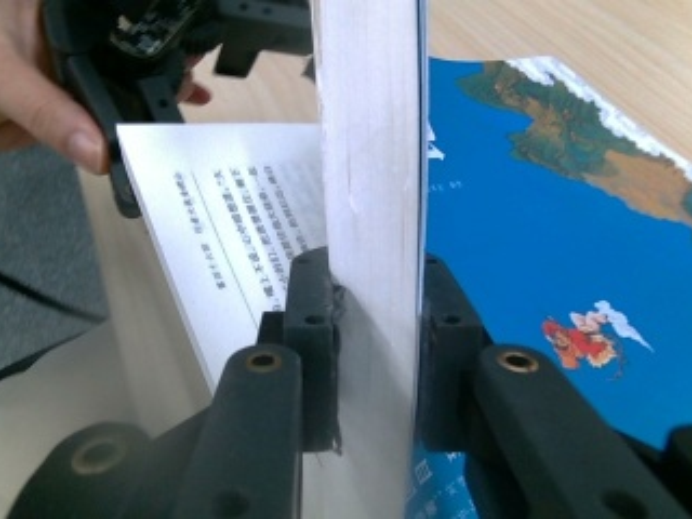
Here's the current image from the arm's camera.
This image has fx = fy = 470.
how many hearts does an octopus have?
An octopus has three hearts.

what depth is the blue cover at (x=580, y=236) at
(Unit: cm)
24.4 cm

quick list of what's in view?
There's a thick book between black gripper jaws, a printed page, a blue illustrated cover, a hand holding a black device, and a light wood table.

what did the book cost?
I can't tell the book's price from the photo.

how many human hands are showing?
Just one hand is showing.

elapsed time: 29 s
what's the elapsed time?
The elapsed time is 29 s.

